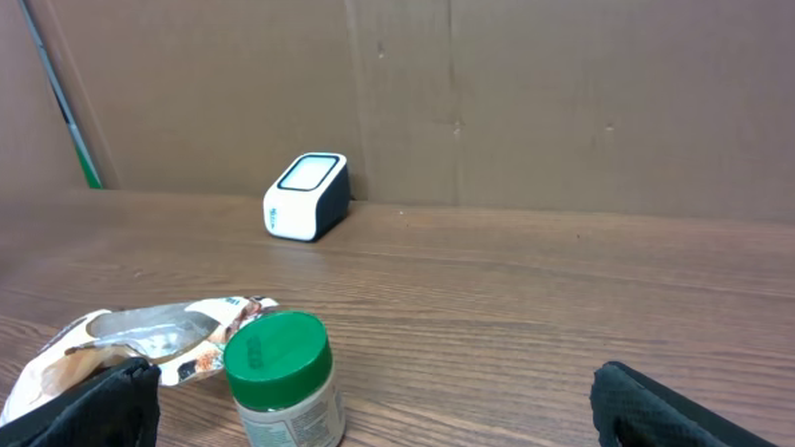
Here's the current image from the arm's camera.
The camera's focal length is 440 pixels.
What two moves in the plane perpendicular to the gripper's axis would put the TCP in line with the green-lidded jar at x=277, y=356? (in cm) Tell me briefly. Shift 6.6 cm to the left and 11.2 cm down.
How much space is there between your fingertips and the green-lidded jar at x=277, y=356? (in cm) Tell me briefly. approx 18.7 cm
